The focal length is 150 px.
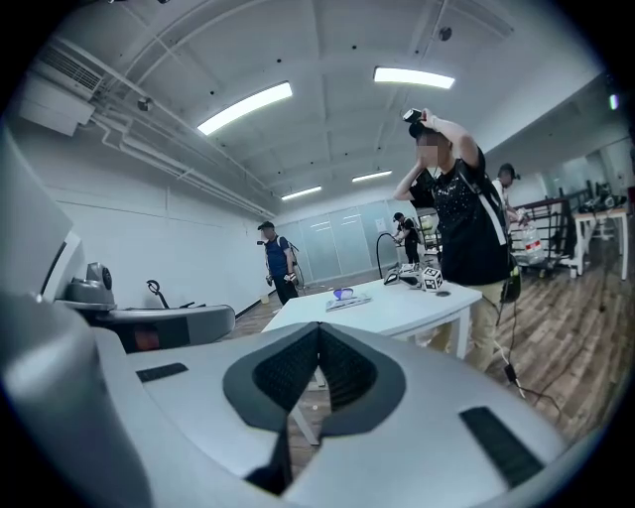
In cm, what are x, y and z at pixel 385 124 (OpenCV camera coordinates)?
(165.1, -315.6, 286.8)

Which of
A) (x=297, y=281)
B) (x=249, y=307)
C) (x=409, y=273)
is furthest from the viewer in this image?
(x=249, y=307)

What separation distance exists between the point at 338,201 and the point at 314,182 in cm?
113.8

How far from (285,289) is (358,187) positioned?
4501mm

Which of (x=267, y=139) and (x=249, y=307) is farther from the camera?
(x=249, y=307)

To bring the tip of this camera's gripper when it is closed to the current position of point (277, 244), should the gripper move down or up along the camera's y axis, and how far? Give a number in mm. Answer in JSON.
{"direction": "up", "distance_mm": 164}

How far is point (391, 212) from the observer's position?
193.38 inches

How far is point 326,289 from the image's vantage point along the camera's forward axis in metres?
4.031

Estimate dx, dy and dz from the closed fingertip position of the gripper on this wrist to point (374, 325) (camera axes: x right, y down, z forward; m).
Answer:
(0.193, 0.194, 0.346)

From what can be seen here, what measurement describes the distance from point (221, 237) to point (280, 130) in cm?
272.1

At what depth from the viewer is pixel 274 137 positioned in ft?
9.184

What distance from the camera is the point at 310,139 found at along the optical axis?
10.305 feet

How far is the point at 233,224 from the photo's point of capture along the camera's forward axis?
3.649m

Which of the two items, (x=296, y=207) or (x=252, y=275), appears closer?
(x=252, y=275)

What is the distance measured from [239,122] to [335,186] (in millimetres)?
3709

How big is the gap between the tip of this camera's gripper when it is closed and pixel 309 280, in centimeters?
521.4

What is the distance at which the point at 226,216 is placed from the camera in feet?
11.194

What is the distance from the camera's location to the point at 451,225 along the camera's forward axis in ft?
1.846

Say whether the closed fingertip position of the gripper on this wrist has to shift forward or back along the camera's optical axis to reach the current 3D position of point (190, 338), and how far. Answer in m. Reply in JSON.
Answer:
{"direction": "back", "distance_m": 0.028}

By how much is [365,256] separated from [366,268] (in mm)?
409

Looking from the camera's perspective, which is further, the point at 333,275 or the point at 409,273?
the point at 333,275

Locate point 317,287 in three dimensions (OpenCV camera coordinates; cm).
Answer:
(-2.4, 108.0, 447.6)

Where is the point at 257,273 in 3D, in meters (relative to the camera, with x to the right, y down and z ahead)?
(-1.802, 0.636, 4.198)

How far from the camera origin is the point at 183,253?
6.680 ft

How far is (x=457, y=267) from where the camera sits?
57.2 cm

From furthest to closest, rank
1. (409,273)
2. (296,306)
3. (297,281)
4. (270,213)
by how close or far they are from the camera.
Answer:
(270,213)
(297,281)
(296,306)
(409,273)

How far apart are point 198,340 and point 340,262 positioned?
5.089 meters
